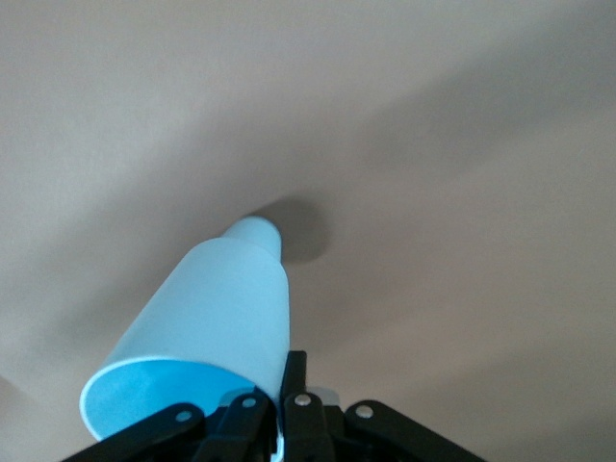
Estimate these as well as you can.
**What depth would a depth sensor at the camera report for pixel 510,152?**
33 cm

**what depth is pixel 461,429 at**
51 cm

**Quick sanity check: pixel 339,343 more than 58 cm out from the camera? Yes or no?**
no

